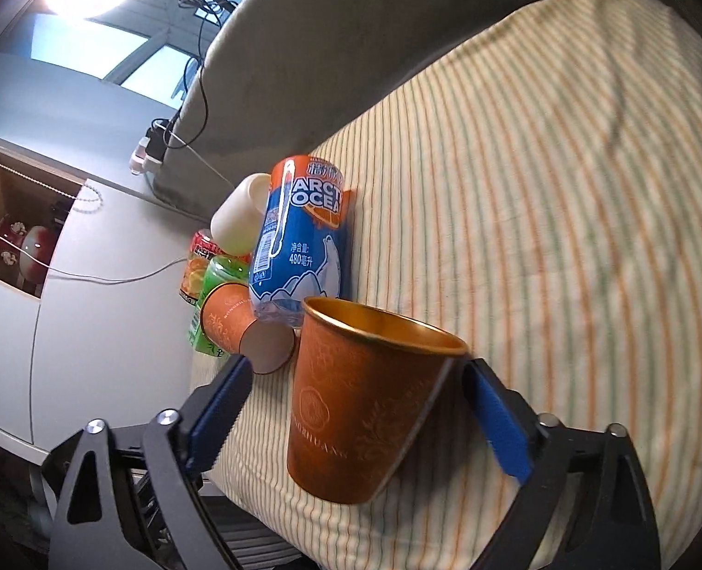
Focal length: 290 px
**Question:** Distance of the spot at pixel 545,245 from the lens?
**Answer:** 10.6 cm

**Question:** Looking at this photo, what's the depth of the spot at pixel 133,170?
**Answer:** 41.6 cm

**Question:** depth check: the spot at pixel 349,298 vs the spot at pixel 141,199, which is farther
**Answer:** The spot at pixel 141,199

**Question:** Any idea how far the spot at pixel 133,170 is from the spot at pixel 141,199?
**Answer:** 12.6 cm

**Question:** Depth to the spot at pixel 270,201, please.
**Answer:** 20.3 cm

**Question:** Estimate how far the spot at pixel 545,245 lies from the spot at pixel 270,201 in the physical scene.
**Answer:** 18.3 cm

